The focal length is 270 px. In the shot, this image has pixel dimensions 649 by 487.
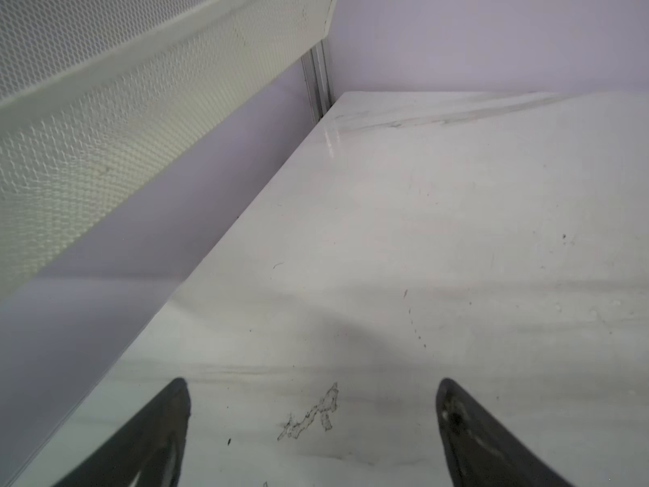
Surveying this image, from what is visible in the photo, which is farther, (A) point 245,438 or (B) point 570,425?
(A) point 245,438

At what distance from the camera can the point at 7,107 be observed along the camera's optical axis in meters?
0.078

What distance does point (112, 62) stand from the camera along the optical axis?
0.319ft

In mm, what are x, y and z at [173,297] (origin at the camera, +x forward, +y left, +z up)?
(266, 149, -49)

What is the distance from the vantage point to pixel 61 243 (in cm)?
11.7

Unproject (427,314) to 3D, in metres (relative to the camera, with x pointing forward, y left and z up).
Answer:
(0.202, -0.074, -0.048)

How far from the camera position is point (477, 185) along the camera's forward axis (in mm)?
269

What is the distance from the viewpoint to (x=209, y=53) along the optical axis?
0.440ft

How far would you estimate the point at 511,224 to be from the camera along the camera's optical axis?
23.4 cm

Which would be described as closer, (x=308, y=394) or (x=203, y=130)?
(x=203, y=130)

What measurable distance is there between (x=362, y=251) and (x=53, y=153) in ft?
0.677

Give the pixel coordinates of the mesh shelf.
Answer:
(59, 147)

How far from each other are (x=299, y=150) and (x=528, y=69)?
0.294m

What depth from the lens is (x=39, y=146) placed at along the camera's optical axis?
9.0 cm

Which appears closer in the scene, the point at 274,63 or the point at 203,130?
the point at 203,130

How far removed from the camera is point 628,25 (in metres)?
0.279

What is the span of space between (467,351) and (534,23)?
1.139 feet
